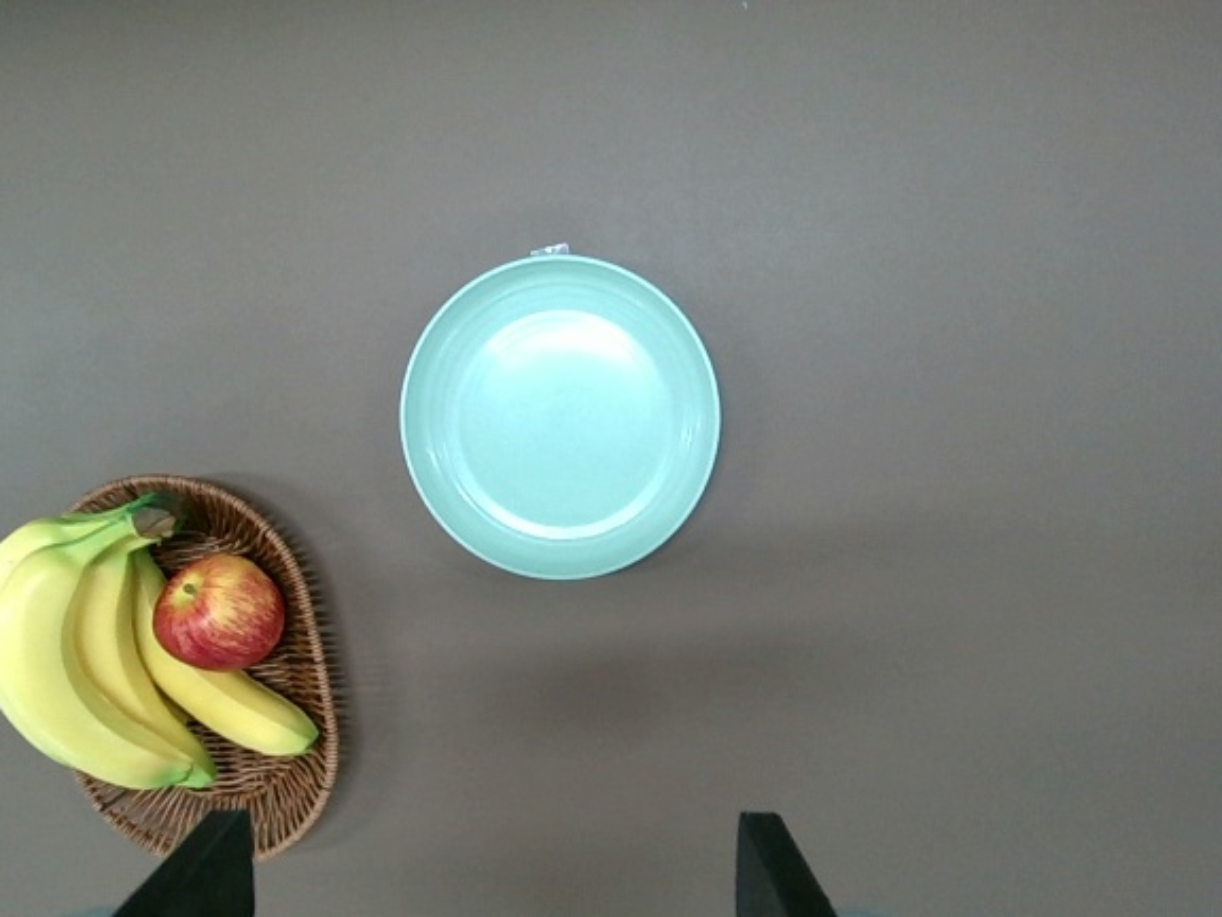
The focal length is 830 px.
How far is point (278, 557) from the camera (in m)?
0.54
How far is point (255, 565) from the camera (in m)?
0.53
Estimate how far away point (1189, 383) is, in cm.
48.1
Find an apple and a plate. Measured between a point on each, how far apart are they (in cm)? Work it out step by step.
Apple: at (219, 610), depth ~ 50.2 cm
Plate: at (559, 391), depth ~ 52.1 cm
Gap in the image plane ~ 24.9 cm
Depth gap = 52.1 - 50.2 = 1.9 cm
Total distance = sqrt(gap in the image plane**2 + depth gap**2) = sqrt(24.9**2 + 1.9**2) = 25.0 cm
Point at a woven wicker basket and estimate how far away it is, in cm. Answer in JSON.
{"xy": [285, 790], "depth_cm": 57.5}
